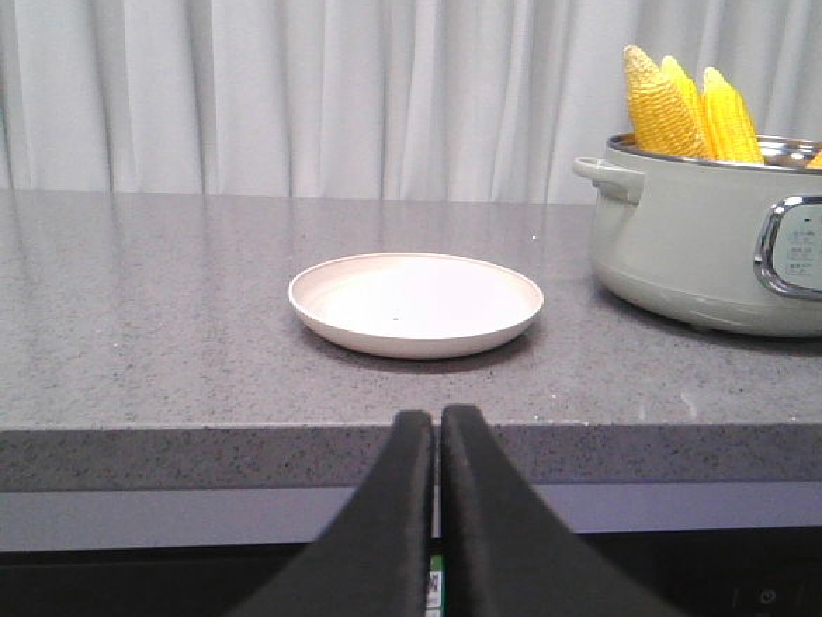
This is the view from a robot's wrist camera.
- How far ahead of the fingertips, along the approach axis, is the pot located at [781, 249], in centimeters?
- About 34.6 centimeters.
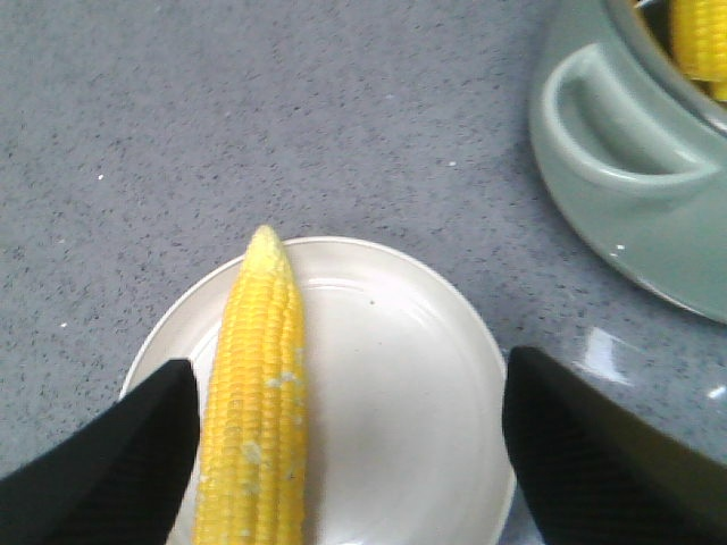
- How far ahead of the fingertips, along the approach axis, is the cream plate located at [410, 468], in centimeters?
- About 11.2 centimeters.
